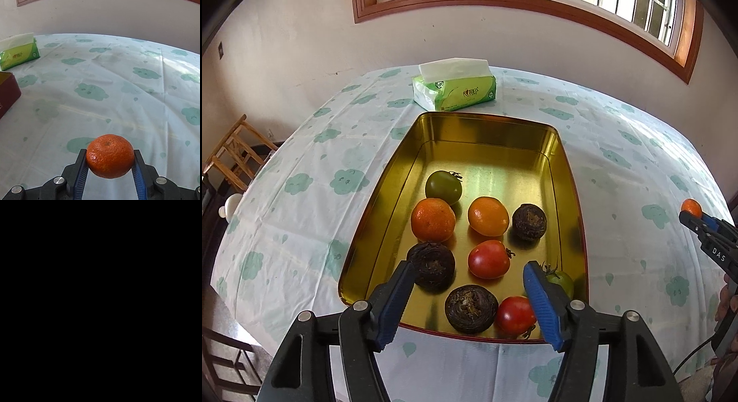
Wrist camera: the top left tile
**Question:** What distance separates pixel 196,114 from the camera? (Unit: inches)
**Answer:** 8.2 in, roughly.

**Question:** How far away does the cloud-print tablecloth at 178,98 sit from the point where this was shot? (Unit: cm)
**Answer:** It's about 24.3 cm away.

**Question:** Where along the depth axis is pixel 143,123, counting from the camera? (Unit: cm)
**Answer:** Roughly 20.1 cm.

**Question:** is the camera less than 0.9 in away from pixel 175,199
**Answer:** No

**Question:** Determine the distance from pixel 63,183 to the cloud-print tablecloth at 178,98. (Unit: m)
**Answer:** 0.248 m or so.

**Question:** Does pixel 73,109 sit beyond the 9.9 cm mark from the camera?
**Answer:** Yes

